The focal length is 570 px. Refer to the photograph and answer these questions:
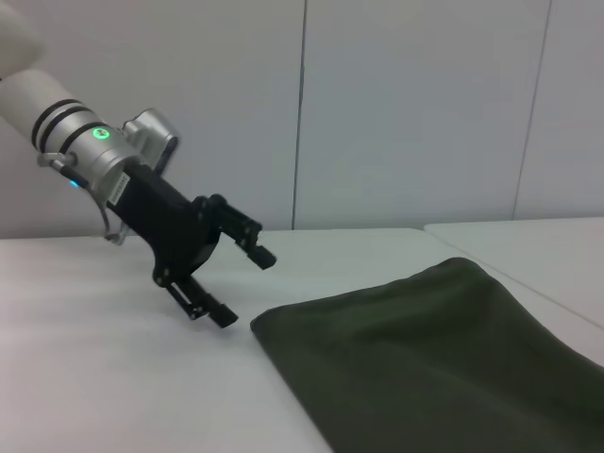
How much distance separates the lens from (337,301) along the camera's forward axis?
551 mm

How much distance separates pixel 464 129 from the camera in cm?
88.0

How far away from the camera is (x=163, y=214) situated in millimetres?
454

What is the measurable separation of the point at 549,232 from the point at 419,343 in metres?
0.506

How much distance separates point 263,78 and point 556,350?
19.18 inches

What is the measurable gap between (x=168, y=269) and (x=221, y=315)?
0.059m

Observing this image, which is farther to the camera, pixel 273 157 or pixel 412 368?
pixel 273 157

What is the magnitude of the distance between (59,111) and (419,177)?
0.555m

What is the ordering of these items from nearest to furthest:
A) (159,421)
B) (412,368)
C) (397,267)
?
(159,421)
(412,368)
(397,267)

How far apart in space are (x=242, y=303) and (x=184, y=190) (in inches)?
10.76

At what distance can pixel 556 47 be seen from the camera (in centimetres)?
88.0

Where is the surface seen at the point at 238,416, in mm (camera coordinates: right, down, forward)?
(-45, 125, 379)

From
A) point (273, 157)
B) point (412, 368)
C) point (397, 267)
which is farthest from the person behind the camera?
point (273, 157)

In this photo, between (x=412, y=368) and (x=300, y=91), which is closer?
(x=412, y=368)

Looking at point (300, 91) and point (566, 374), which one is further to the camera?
point (300, 91)

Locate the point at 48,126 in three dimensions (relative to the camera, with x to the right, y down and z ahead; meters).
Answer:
(-0.212, -0.083, 0.474)

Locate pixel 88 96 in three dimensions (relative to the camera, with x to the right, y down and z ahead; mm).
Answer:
(-267, -160, 704)

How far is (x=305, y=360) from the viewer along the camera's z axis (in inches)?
17.33

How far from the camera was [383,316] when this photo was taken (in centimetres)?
52.1

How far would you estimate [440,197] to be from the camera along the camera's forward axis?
90.7 centimetres

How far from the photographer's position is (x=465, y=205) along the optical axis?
36.45 inches

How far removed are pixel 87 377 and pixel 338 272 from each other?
0.316 m

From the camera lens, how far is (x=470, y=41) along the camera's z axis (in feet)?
2.740
